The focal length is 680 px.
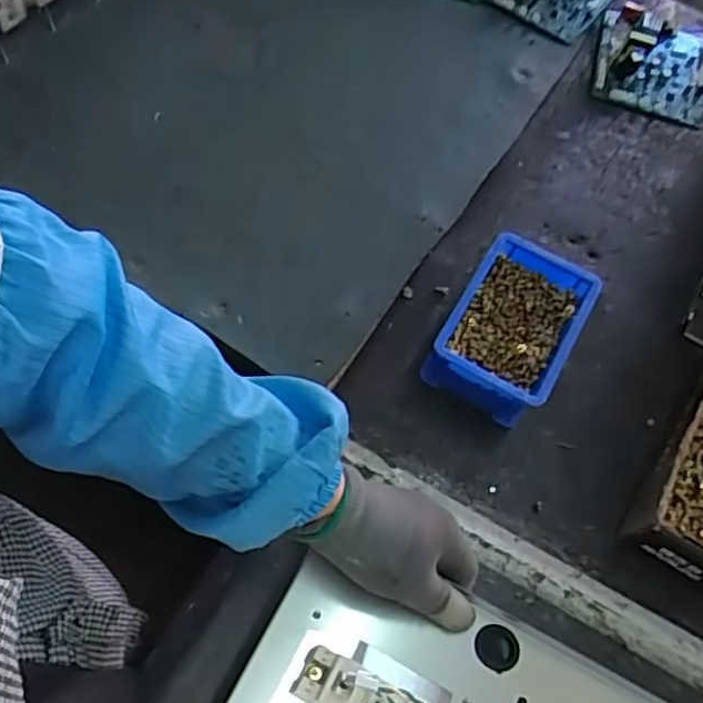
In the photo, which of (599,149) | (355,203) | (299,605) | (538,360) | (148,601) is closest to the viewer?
(299,605)

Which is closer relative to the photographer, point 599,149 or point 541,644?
point 541,644

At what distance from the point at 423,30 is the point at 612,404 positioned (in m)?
0.503

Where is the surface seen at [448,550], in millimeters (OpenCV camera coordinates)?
(61, 133, 444)

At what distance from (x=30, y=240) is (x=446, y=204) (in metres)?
0.525

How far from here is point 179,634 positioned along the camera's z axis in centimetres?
47.0

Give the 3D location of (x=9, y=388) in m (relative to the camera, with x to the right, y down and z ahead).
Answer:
(-0.150, 0.017, 0.279)

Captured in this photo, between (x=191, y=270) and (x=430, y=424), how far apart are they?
0.272m

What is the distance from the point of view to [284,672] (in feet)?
1.379

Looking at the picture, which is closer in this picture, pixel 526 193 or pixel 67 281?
pixel 67 281

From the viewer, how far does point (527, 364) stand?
60.9 centimetres

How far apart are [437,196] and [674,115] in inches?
12.77

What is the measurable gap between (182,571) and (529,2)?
77.9 centimetres

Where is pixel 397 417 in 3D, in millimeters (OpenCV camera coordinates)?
(36, 61, 598)

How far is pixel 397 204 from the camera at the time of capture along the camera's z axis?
72.8 cm

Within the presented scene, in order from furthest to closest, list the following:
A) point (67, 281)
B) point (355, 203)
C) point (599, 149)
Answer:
point (599, 149) → point (355, 203) → point (67, 281)

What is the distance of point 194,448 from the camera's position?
0.352m

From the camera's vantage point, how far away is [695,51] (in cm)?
93.9

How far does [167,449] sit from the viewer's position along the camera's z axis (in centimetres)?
34.5

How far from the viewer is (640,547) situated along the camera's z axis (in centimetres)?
57.2

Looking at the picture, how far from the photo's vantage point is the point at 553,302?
0.654 metres

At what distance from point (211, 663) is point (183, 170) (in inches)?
19.76

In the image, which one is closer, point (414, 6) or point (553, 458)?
point (553, 458)
